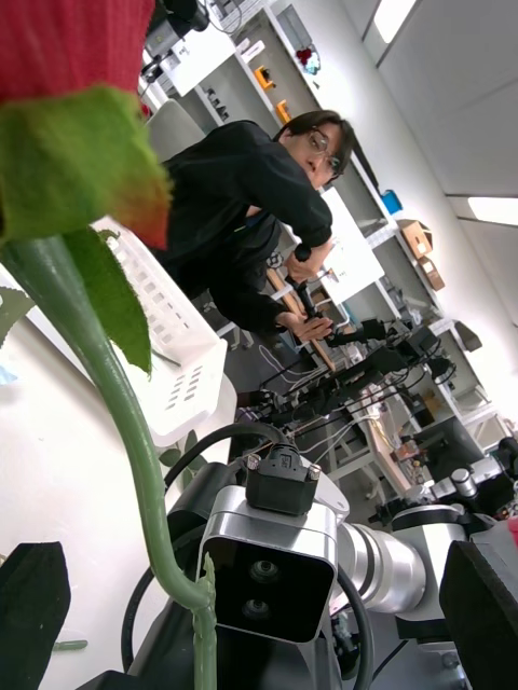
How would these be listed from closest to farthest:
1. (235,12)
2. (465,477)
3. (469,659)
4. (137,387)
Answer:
(469,659) → (137,387) → (465,477) → (235,12)

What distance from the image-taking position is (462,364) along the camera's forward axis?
5.525 m

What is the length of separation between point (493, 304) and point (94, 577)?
18.998 feet

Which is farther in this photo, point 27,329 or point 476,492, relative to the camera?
point 476,492

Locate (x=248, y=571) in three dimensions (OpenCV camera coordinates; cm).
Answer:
(-0.3, 8.1, 14.9)

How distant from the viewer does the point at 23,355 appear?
20.93 inches

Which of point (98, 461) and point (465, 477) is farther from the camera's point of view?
point (465, 477)

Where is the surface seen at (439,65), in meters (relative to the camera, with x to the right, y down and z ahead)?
(1.648, -2.528, 3.767)

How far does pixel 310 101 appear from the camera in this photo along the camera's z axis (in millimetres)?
4208

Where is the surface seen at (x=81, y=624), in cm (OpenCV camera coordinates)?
(-17.1, 27.3, 40.8)

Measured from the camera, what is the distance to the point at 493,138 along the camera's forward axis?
3.782 meters

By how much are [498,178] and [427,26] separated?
1501mm

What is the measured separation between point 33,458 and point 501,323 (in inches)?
232.00

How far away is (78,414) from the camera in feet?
1.838

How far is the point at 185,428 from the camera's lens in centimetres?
64.4

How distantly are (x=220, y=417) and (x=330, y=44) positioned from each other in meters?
4.952

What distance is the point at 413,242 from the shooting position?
4990 mm

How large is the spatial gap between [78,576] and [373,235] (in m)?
5.083

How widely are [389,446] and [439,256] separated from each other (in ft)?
10.149

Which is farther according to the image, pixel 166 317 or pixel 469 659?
pixel 166 317

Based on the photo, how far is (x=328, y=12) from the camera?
435.5 cm

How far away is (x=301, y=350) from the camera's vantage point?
14.934 feet

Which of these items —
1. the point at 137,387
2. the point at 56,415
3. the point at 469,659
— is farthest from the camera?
the point at 137,387
